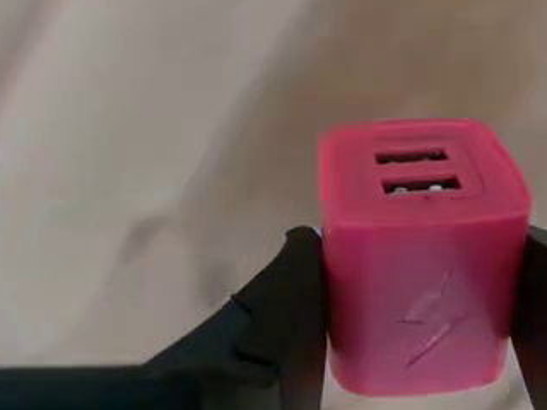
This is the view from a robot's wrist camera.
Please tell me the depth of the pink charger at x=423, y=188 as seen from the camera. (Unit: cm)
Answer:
9.2 cm
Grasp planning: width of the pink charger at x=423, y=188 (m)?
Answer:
0.030 m
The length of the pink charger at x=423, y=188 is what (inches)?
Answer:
1.9 in
